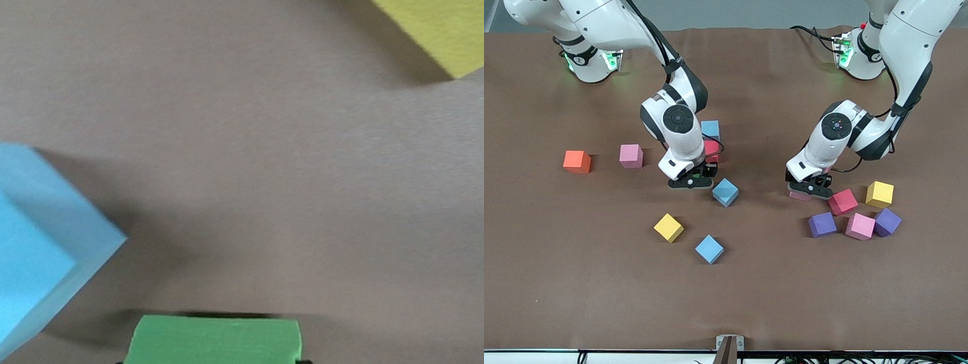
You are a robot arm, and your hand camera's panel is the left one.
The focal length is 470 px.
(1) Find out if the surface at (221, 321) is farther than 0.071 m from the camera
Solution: Yes.
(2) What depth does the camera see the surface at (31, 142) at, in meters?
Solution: 0.204 m.
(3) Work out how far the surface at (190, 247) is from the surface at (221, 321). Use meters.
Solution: 0.040 m.
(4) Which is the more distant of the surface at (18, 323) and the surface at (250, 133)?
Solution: The surface at (250, 133).
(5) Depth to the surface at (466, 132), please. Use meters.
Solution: 0.199 m.
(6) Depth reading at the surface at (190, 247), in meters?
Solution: 0.202 m.
